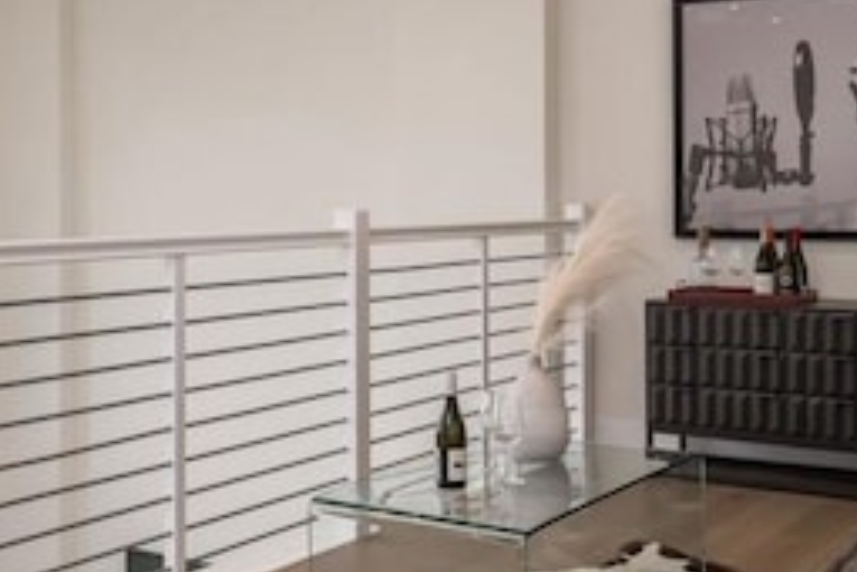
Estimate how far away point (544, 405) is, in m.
3.494
